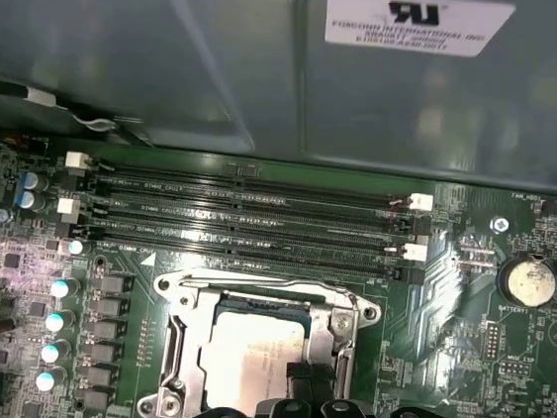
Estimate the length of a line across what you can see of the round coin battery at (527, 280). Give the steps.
Physical size ≈ 2.1 cm
Edge pixels: (525, 306), (529, 259)
Size in the image = sqrt((529 - 525)^2 + (306 - 259)^2) = 47 px
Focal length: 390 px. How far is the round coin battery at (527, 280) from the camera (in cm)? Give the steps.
Depth = focal length * physical size / size in the image = 390 * 2.1 / 47 = 17.4 cm
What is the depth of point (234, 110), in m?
0.132
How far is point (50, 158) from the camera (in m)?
0.189
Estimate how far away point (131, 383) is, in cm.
18.0
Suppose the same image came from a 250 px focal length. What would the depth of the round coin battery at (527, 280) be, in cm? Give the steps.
Depth = focal length * physical size / size in the image = 250 * 2.1 / 47 = 11.2 cm
